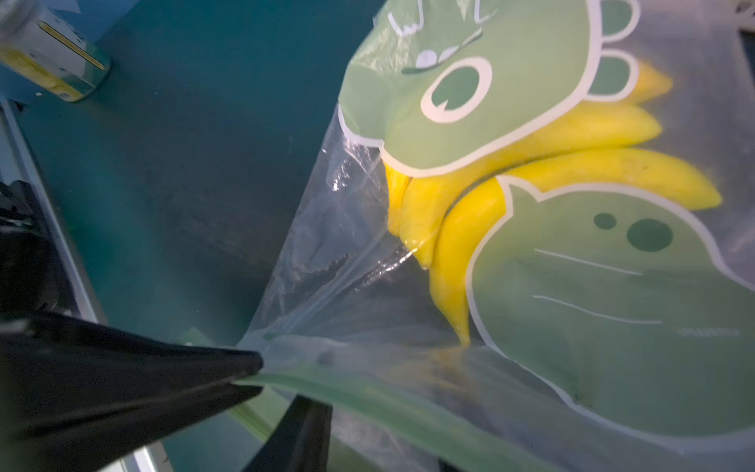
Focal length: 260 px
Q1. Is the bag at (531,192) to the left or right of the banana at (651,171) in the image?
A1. Left

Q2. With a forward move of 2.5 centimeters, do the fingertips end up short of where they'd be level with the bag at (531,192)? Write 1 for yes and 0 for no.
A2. 1

